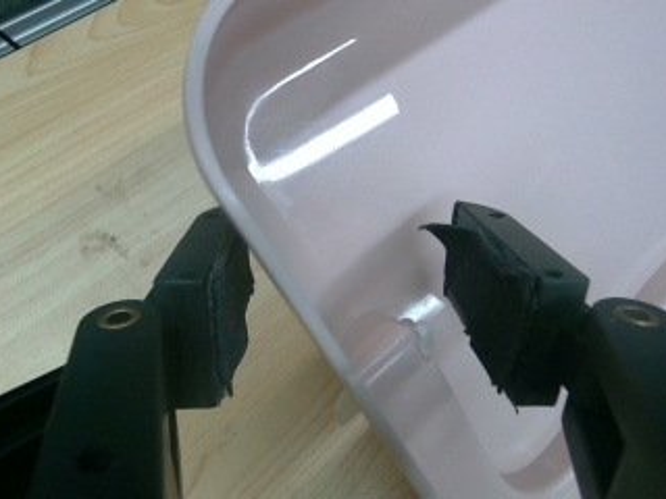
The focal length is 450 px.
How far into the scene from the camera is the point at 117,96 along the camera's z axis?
258 mm

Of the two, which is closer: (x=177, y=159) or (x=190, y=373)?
(x=190, y=373)

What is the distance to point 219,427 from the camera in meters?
0.218

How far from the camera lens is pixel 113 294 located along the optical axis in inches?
8.93

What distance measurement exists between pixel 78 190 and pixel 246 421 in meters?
0.152

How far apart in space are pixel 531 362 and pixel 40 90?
0.286 metres

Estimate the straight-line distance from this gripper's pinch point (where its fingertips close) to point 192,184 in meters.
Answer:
0.168

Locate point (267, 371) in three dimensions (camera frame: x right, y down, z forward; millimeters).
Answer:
(-34, 62, 229)

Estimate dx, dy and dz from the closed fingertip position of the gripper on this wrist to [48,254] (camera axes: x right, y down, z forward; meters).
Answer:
(-0.147, 0.007, 0.119)

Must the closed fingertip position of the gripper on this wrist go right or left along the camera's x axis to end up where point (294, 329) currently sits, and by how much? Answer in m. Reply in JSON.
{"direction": "left", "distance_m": 0.022}

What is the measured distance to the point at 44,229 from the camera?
0.230 meters

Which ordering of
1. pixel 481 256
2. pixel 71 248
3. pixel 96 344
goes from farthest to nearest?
pixel 71 248 → pixel 481 256 → pixel 96 344

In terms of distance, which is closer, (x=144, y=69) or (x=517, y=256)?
(x=517, y=256)

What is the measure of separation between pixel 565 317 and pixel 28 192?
258mm

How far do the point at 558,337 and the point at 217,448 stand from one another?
0.183 metres

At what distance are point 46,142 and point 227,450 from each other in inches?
7.54

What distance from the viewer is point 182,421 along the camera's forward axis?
0.215 meters

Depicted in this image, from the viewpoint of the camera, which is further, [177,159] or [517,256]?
[177,159]

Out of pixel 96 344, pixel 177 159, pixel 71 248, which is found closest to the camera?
pixel 96 344

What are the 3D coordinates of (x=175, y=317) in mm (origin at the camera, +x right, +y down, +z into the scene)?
(-28, 12, 78)

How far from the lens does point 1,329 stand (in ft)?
0.698

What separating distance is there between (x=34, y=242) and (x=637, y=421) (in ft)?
0.845

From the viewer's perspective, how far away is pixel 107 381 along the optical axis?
0.197ft

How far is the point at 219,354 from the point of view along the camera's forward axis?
83mm

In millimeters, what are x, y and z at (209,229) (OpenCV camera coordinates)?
(-27, -4, 96)

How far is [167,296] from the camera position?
77 mm

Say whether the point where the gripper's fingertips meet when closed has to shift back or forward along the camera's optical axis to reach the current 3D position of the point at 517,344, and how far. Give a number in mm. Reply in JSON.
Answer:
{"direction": "back", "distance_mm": 24}
